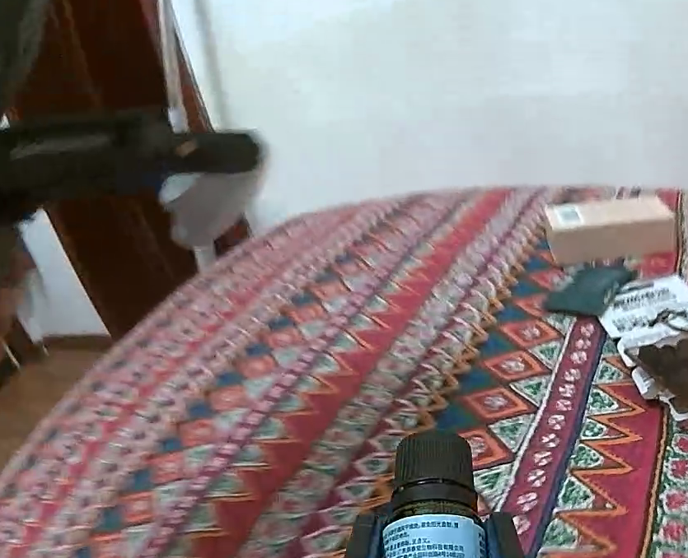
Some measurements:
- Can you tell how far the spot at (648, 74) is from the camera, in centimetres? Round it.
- 60 cm
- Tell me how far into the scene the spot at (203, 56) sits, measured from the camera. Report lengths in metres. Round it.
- 1.00 m
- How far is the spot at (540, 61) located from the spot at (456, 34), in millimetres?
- 135 mm
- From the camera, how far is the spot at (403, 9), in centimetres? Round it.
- 78 cm
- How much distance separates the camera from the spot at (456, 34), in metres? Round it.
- 0.75 m
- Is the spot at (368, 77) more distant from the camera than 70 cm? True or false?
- true
